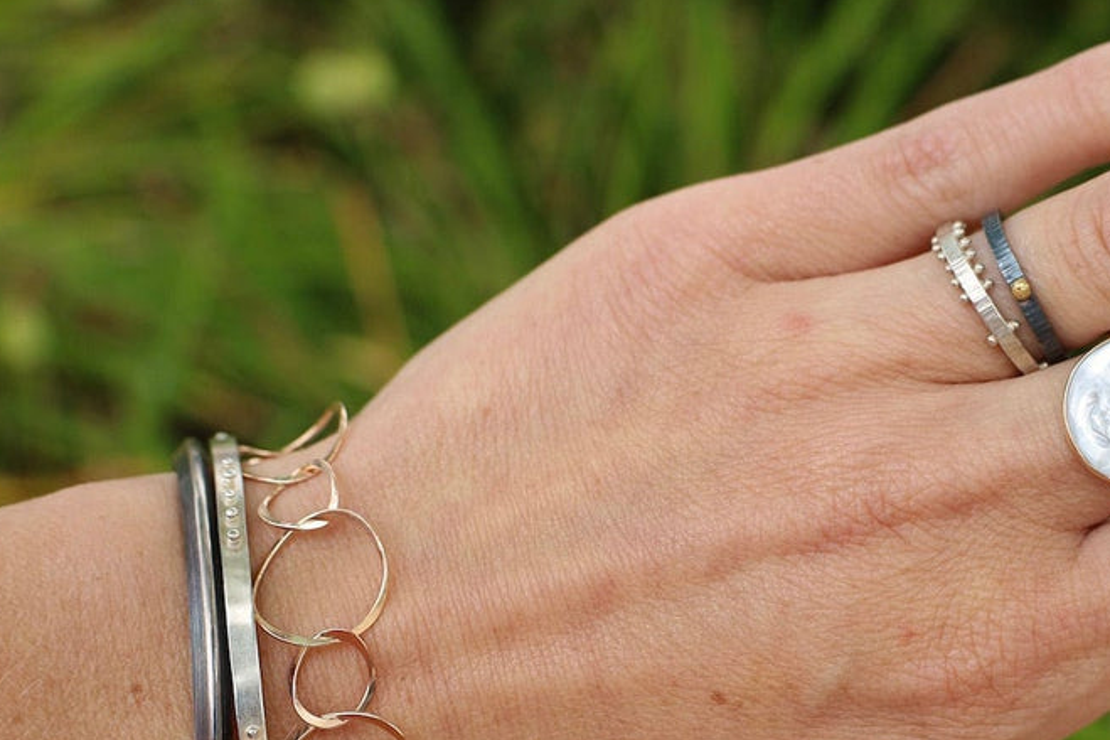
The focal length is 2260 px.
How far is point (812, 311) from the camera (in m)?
0.270
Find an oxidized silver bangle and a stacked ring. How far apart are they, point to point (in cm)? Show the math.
Oxidized silver bangle: at (206, 739), depth ≈ 24.3 cm
Stacked ring: at (981, 295), depth ≈ 26.5 cm
Gap across the image ≈ 9.9 cm
Depth gap = 26.5 - 24.3 = 2.2 cm
Distance = √(gap across the image² + depth gap²) = √(9.9² + 2.2²) = 10.1 cm
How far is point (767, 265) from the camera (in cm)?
27.7
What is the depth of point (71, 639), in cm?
25.3
